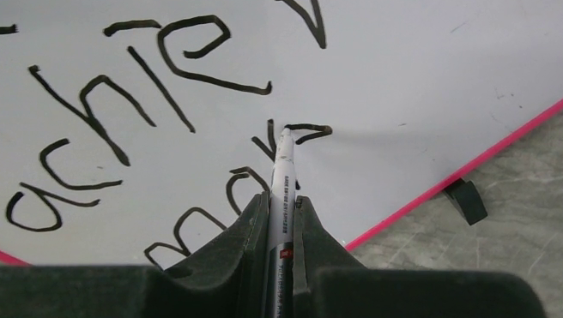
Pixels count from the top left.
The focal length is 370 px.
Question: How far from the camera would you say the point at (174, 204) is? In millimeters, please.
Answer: Somewhere near 208 mm.

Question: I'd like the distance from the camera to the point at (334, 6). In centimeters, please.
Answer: It's roughly 16.0 cm from the lens.

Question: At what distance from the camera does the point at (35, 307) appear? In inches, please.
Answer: Estimated at 1.4 in.

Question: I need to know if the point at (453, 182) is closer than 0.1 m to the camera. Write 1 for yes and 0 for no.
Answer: 0

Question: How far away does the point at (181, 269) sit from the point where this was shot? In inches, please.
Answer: It's 3.0 in away.

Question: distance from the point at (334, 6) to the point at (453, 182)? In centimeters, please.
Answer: About 13.4 cm, straight-line.

